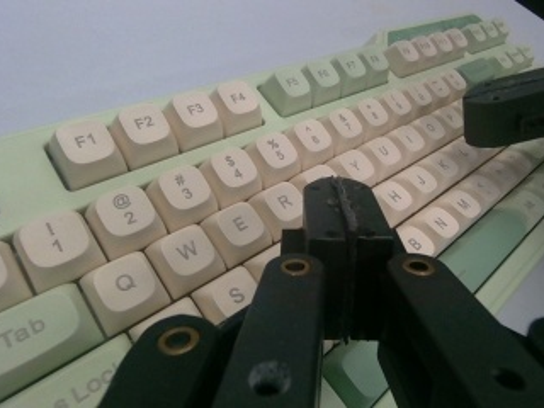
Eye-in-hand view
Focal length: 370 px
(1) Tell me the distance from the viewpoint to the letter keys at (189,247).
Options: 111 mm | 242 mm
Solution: 111 mm
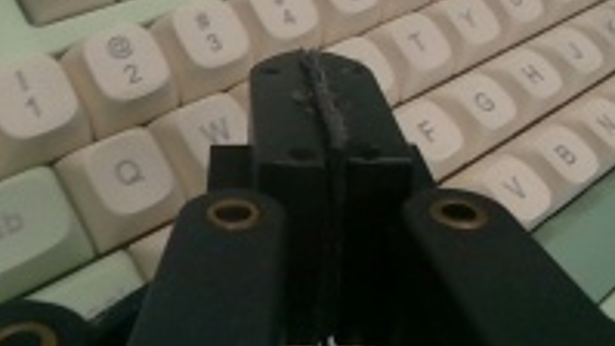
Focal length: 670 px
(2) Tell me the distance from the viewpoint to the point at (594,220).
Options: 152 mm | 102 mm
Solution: 152 mm
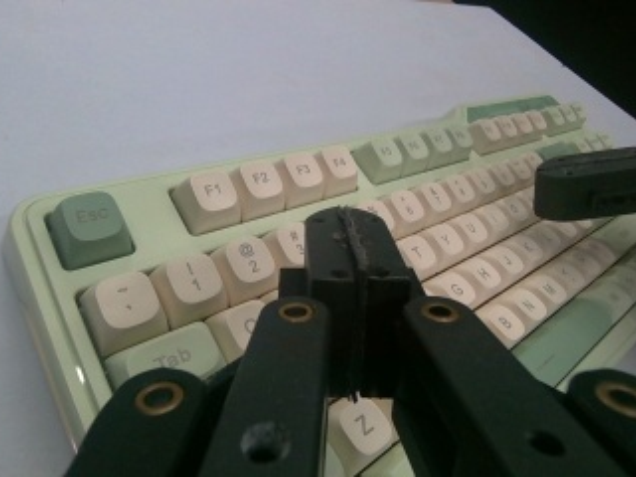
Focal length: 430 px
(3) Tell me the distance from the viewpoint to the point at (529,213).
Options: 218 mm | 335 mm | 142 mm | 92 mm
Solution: 218 mm
